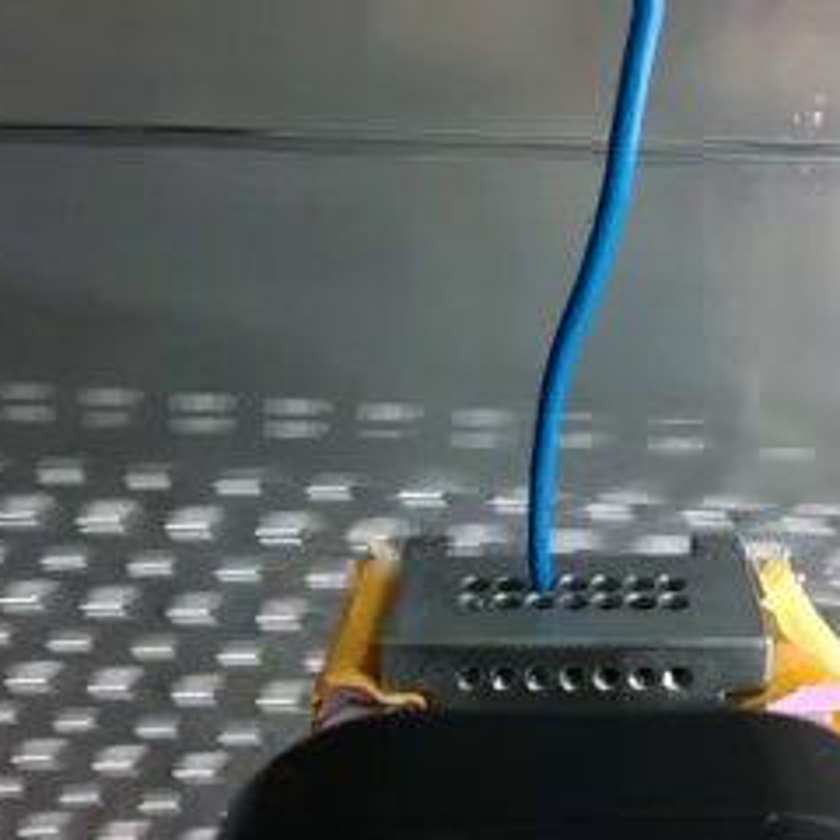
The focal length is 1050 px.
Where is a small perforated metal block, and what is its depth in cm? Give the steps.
Pixel: (645, 628)
Edges: (386, 624), (760, 620)
Span in the image = √((760 - 386)² + (624 - 620)²) = 374 px
Actual span ≈ 4.0 cm
Distance from the camera = focal length · actual span / span in the image = 1050 · 4.0 / 374 = 11.2 cm
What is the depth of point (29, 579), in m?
0.237
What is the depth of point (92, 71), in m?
0.205
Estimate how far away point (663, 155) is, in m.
0.196
